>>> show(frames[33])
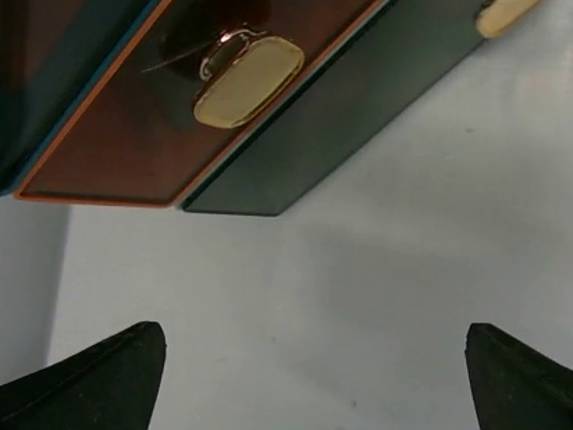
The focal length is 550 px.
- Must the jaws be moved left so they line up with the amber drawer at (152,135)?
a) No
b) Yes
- b)
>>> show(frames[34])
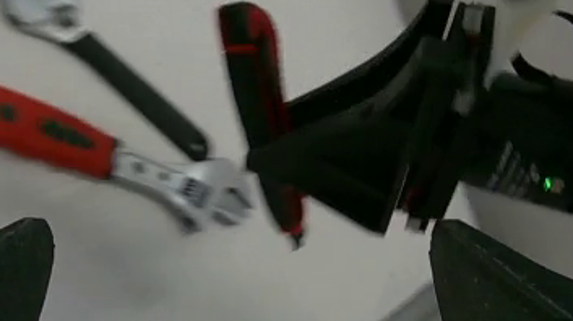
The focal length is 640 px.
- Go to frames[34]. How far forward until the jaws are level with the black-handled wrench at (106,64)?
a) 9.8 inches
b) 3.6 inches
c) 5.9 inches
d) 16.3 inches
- a)
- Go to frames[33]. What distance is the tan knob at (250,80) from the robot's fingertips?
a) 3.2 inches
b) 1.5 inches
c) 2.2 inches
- a)
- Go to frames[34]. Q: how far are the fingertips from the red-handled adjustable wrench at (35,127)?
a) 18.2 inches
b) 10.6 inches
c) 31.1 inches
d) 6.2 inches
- b)
